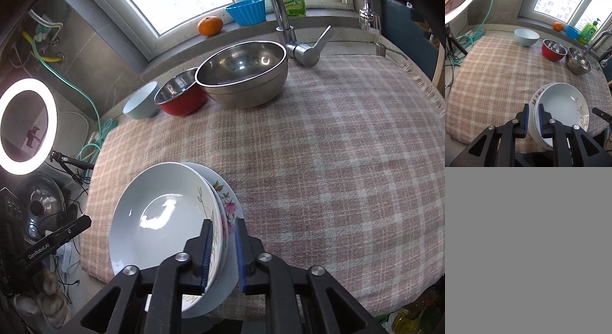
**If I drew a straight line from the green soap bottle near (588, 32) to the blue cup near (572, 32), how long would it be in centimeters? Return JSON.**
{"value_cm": 13.9}

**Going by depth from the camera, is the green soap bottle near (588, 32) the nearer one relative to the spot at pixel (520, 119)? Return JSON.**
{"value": false}

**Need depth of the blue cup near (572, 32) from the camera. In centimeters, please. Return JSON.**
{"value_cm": 38.0}

